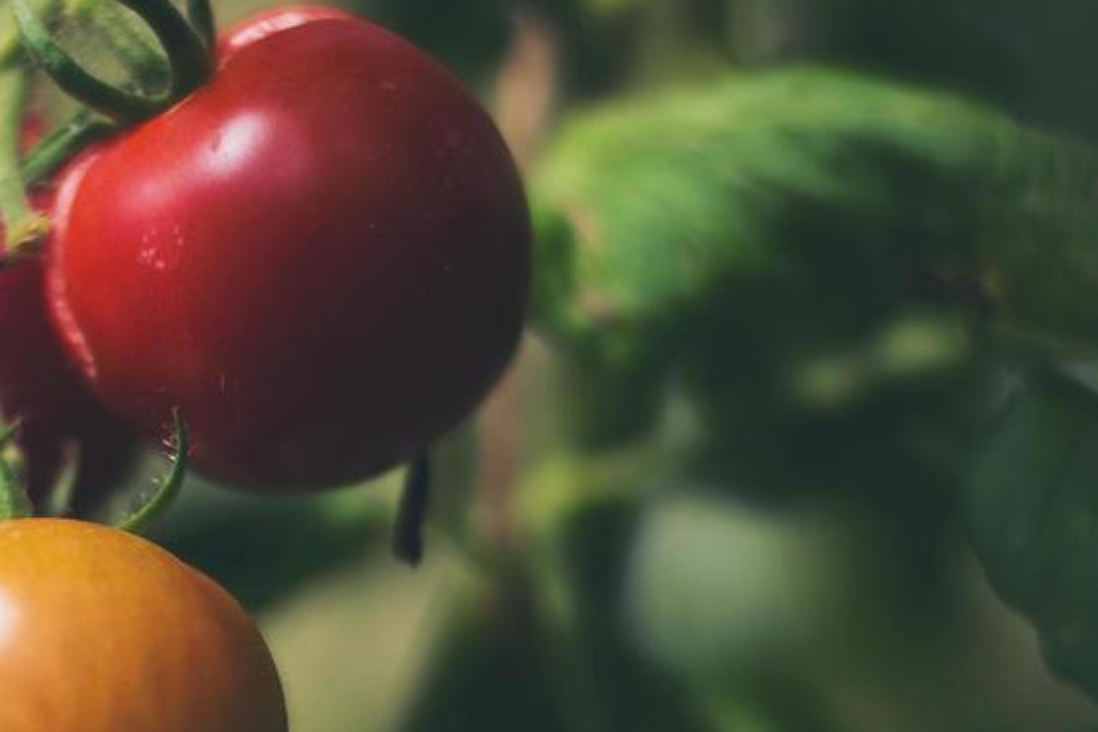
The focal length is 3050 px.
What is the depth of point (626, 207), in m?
0.251
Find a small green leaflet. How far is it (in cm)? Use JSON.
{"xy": [835, 227], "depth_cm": 25.1}
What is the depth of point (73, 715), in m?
0.202
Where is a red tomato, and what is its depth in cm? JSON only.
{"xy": [298, 254], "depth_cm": 21.7}
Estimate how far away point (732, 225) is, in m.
0.248
